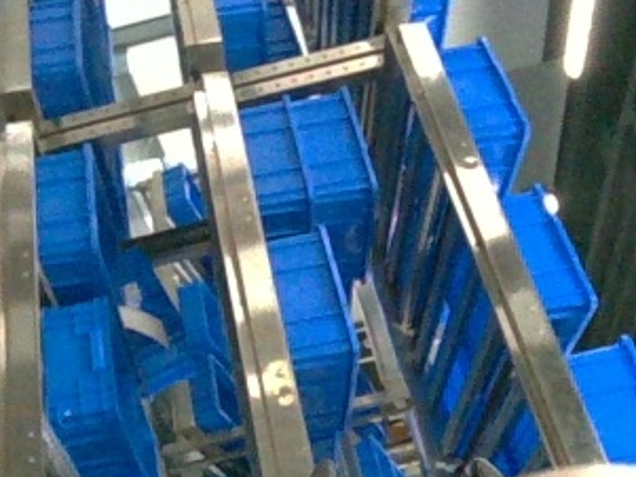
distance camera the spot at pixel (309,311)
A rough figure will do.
roughly 1.9 meters
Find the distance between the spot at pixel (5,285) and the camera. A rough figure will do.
roughly 2.0 meters
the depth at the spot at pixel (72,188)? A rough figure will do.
roughly 2.2 meters
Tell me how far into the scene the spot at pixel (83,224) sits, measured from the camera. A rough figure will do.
roughly 2.1 meters
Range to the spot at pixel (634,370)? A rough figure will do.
roughly 1.7 meters
